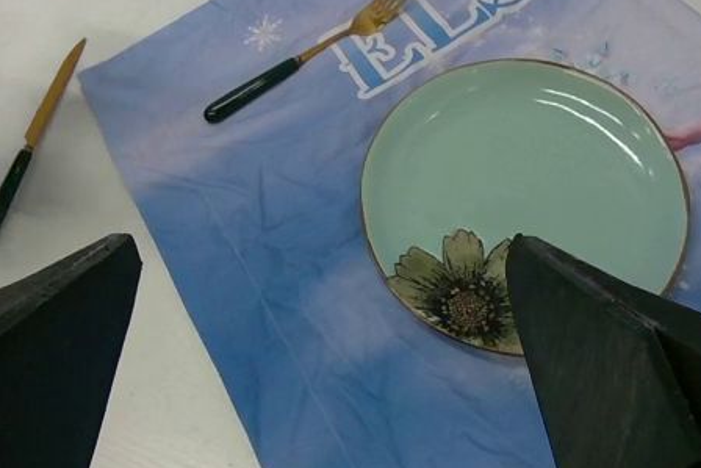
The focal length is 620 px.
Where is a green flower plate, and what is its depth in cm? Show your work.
Pixel: (529, 177)
Edge pixels: (373, 257), (662, 139)
Apparent size = √((662 − 373)² + (257 − 139)²) = 312 px
Physical size ≈ 19.4 cm
Depth = focal length × physical size / apparent size = 620 × 19.4 / 312 = 38.6 cm
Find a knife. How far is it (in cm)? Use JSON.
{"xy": [27, 152], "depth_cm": 50.5}
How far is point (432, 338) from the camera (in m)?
0.374
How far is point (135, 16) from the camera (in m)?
0.549
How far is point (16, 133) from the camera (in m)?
0.521
